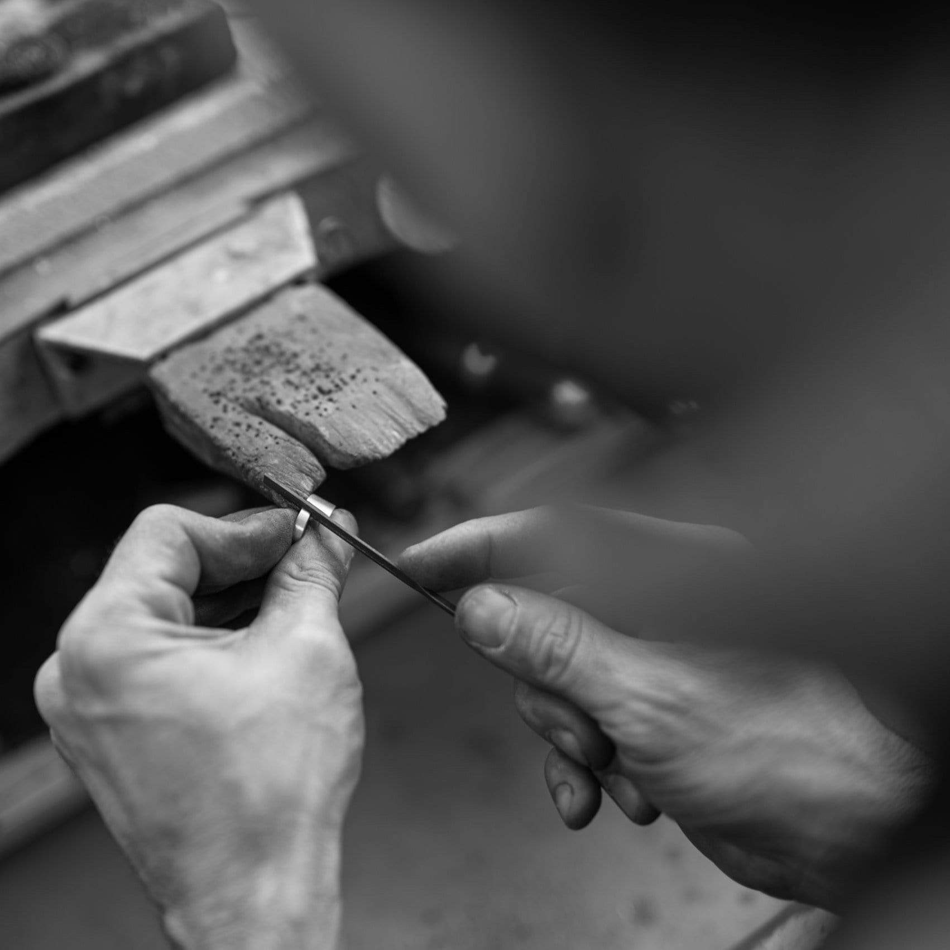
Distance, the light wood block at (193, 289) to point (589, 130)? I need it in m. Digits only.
0.182

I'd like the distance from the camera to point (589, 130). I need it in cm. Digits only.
34.8

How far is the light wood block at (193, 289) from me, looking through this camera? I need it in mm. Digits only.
485

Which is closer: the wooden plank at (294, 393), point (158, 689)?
point (158, 689)

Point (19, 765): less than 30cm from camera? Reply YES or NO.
NO.

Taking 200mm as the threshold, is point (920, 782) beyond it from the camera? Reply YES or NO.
YES.

